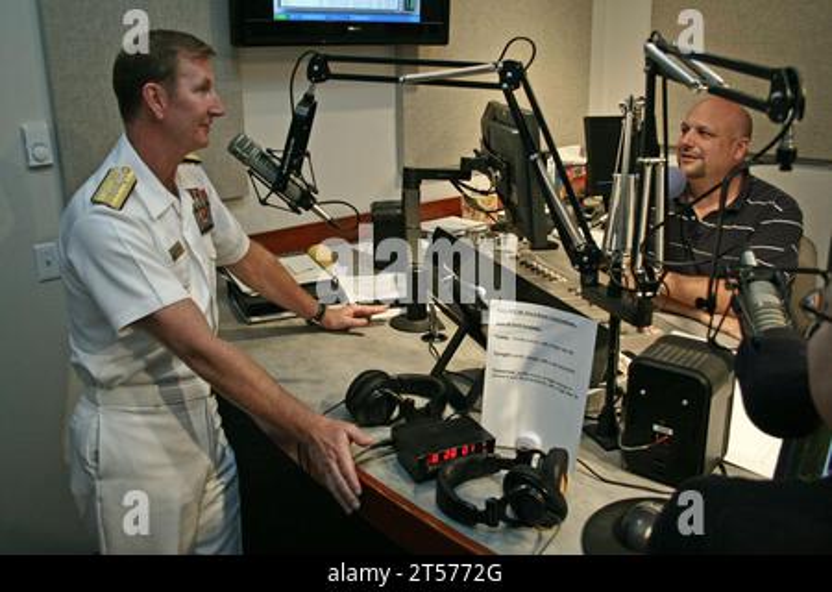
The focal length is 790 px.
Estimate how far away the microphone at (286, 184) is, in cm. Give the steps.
Opposite edges: (230, 153), (331, 217)
Real span across the line of sight ≈ 26.9 cm
Apparent span = √((331 − 230)² + (217 − 153)²) = 120 px
Depth = focal length × real span / apparent span = 790 × 26.9 / 120 = 177.1 cm
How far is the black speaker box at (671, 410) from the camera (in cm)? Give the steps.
Opposite edges: (675, 334), (675, 486)
Real span across the line of sight ≈ 22.7 cm
Apparent span = 486 − 334 = 152 px
Depth = focal length × real span / apparent span = 790 × 22.7 / 152 = 118.0 cm
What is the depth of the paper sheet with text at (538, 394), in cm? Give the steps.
Opposite edges: (533, 303), (512, 449)
Real span across the line of sight ≈ 23.7 cm
Apparent span = √((533 − 512)² + (449 − 303)²) = 148 px
Depth = focal length × real span / apparent span = 790 × 23.7 / 148 = 126.5 cm
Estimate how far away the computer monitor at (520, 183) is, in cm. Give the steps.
Opposite edges: (504, 103), (524, 237)
Real span across the line of sight ≈ 26.1 cm
Apparent span = √((524 − 504)² + (237 − 103)²) = 135 px
Depth = focal length × real span / apparent span = 790 × 26.1 / 135 = 152.7 cm
